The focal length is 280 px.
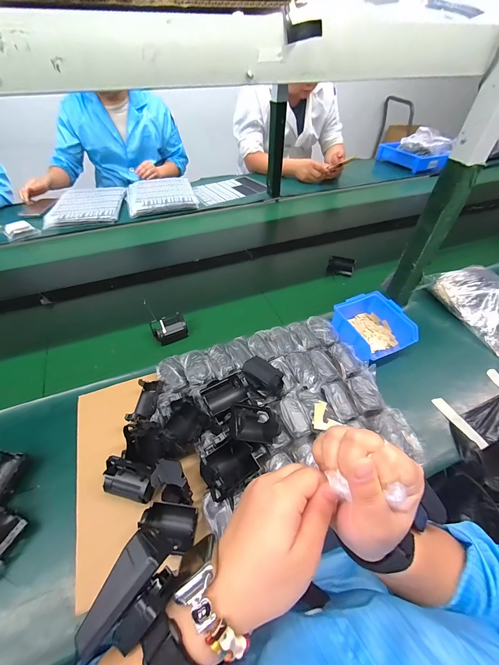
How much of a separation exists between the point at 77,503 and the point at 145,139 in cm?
146.2

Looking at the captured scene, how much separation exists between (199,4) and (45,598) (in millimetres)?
663

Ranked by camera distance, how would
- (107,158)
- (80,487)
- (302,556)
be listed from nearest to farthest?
(302,556)
(80,487)
(107,158)

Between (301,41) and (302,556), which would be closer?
(302,556)

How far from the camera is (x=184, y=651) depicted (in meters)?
0.172

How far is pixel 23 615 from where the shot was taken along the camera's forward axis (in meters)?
0.323

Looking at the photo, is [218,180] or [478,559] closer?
[478,559]

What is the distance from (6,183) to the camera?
1.089m

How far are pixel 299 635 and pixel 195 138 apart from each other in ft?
6.100

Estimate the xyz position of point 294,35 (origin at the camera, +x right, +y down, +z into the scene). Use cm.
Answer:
(4.6, -30.5, 28.4)

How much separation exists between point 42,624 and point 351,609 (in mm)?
354

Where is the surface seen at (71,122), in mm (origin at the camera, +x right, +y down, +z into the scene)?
(-770, -910, 1200)

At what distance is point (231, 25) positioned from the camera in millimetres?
263

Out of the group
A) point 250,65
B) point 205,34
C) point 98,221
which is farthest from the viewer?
point 98,221

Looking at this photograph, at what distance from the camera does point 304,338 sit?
0.549 meters

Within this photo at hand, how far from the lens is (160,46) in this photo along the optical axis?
256 millimetres

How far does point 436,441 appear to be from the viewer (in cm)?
48.1

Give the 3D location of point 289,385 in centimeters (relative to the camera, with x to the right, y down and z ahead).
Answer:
(6.9, 9.2, 48.2)

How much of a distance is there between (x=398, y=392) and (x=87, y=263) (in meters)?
1.424

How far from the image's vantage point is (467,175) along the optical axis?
463 mm

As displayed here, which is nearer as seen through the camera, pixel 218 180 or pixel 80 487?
pixel 80 487

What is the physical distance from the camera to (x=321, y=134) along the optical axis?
1478 millimetres

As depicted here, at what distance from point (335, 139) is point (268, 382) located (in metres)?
1.568
